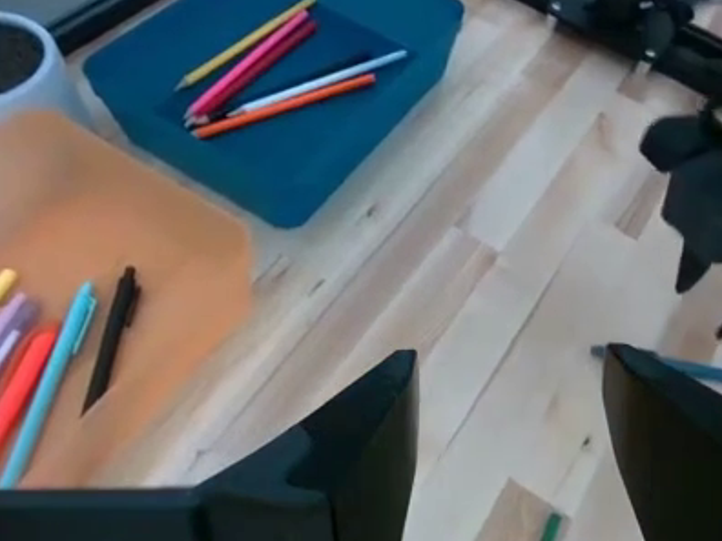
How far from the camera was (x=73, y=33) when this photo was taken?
0.55 metres

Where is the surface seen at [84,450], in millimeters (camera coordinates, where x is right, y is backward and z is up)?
(-145, -341, -96)

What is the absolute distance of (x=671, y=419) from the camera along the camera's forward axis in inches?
2.84

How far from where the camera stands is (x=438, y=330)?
0.42 meters

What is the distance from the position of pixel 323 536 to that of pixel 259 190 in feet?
1.26

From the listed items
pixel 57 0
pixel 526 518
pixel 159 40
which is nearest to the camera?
pixel 526 518

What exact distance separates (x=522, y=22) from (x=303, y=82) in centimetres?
24.8

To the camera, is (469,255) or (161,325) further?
(469,255)

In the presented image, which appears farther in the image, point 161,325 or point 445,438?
point 161,325

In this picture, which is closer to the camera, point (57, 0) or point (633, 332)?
point (633, 332)

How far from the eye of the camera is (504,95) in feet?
1.79

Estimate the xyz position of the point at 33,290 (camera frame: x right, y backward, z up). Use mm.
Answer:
(-215, -430, -13)

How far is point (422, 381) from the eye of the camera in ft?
1.31

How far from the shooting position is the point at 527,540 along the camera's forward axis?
0.35m

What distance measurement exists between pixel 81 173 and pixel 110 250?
59mm

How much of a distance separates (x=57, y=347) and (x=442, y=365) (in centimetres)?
24.3

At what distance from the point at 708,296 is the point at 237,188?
0.37m

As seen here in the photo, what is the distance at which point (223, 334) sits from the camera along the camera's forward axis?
0.41 metres

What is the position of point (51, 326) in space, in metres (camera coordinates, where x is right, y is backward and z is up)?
(-0.197, -0.416, -0.037)

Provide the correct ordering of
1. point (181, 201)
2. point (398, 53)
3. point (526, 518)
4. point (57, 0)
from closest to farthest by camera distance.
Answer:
point (526, 518), point (181, 201), point (398, 53), point (57, 0)

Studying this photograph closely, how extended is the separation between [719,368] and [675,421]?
40.4 cm

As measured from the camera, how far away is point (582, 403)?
1.281 feet

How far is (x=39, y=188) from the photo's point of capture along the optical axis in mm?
452
